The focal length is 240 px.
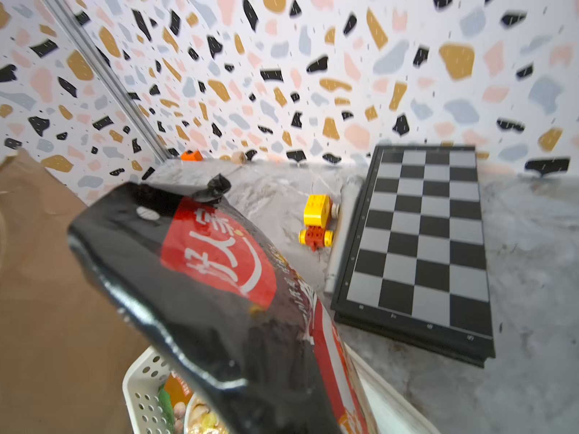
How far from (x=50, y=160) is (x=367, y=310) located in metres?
0.825

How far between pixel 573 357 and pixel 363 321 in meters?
0.220

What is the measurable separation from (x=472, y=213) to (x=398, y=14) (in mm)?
304

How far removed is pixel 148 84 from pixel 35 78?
23.8cm

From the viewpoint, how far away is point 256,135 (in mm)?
659

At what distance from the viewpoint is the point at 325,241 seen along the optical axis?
1.384 feet

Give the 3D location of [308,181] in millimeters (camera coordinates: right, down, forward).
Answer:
(45, -80, 575)

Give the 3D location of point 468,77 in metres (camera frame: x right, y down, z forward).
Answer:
(0.287, -0.208, 0.381)

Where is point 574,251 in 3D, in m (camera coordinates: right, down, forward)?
(0.388, 0.043, 0.323)

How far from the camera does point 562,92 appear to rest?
0.345 m

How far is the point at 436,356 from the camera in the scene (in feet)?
0.962

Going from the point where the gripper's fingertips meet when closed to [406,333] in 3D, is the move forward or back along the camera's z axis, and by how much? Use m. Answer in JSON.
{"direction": "forward", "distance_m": 0.192}

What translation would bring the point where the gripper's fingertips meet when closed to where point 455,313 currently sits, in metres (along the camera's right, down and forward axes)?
(0.192, 0.055, 0.186)

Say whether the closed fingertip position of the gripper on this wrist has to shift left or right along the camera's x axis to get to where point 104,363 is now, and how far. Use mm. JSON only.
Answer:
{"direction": "left", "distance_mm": 220}

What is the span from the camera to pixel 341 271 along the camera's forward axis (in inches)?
13.93

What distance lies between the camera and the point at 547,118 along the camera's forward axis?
1.223 feet

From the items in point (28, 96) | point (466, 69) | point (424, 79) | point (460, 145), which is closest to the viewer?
point (466, 69)

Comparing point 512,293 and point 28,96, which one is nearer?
point 512,293

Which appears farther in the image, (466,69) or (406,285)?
(466,69)

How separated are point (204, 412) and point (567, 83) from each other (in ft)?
2.062

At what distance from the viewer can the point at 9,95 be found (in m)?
0.564

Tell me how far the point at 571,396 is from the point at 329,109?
51.7cm

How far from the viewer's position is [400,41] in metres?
0.388

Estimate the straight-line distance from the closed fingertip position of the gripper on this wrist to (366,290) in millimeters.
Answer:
257

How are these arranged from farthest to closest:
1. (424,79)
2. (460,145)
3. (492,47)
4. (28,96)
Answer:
(28,96) > (460,145) > (424,79) > (492,47)

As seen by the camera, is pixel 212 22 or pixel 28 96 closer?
pixel 212 22

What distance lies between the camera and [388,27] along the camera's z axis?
383mm
